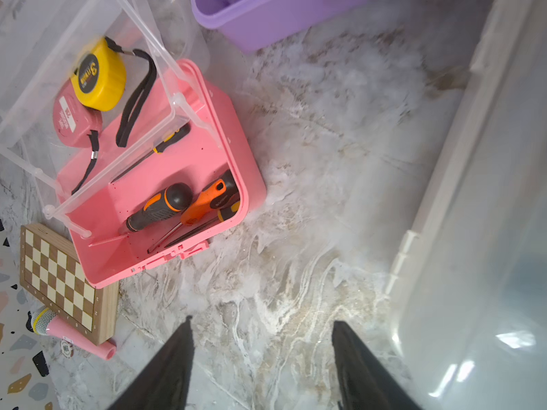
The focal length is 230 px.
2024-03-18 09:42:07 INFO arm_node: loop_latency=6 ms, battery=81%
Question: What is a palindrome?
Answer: A palindrome is a word or phrase that reads the same forwards and backwards, such as "level".

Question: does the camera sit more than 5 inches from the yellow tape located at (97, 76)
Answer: Yes

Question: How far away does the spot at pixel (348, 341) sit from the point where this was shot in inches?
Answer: 3.2 inches

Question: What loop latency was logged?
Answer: The logged loop latency was 6 ms.

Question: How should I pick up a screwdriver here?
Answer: Grasp it by its thick handle and lift it clear of the box's walls and the other tools.

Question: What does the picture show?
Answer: An open pink toolbox with screwdrivers and tape measures sits near a wooden chessboard, a toy-like microphone and some plastic bins, with dark gripper fingers at the bottom edge.

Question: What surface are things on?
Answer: A grey and white marble-patterned surface.

